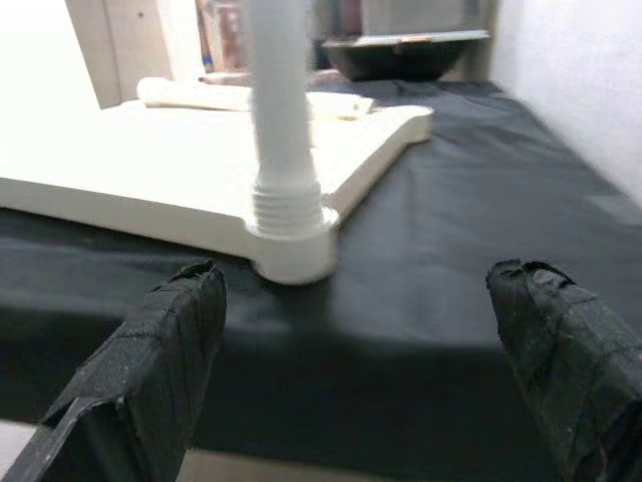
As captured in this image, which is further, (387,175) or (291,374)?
(387,175)

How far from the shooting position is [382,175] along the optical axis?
1.405 feet

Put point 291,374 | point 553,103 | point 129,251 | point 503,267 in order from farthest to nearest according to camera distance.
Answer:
point 553,103
point 129,251
point 291,374
point 503,267

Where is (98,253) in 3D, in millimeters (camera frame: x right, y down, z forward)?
(-160, 13, 289)

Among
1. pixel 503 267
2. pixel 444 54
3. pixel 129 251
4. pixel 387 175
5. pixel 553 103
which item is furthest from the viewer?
pixel 444 54

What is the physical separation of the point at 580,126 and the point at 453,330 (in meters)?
0.47

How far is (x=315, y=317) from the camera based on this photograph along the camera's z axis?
22.4cm

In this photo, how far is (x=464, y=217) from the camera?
12.99 inches

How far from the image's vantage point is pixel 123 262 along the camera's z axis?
0.28 meters

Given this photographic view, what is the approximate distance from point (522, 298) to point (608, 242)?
260mm

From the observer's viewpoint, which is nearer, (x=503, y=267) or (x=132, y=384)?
(x=132, y=384)

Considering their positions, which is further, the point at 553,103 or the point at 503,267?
the point at 553,103

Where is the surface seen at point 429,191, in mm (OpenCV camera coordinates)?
(106, -43, 385)

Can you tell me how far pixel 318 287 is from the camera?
0.804 ft

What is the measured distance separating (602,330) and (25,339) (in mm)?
289

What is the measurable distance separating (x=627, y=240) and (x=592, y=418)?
0.933ft

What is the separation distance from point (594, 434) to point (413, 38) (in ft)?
3.09

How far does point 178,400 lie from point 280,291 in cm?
17.0

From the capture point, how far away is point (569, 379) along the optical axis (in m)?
0.07

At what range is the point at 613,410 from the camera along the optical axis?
62 millimetres

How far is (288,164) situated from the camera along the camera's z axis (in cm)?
21.1

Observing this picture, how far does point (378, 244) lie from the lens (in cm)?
29.2

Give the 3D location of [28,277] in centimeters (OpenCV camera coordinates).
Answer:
(-19.3, 2.8, 26.4)
